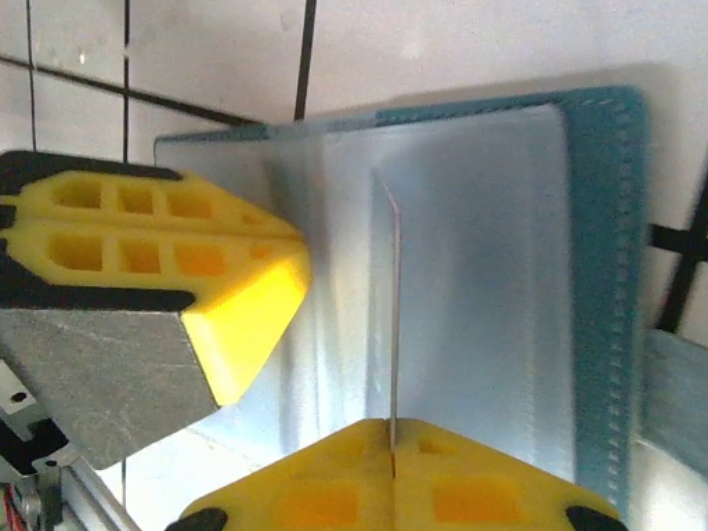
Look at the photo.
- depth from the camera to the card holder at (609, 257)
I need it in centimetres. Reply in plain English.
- The camera is 9.2 centimetres from the card holder at (609, 257).
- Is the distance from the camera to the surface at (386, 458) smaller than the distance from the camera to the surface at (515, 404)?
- Yes.
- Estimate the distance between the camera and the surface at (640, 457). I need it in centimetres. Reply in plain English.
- Roughly 9.9 centimetres from the viewpoint.
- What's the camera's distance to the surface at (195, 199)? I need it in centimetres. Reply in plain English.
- Estimated at 13.6 centimetres.
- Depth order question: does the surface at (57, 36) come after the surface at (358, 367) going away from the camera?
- Yes.
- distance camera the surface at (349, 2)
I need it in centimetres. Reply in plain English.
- 12.9 centimetres.
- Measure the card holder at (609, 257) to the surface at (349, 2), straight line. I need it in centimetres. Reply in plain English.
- It comes to 8.5 centimetres.
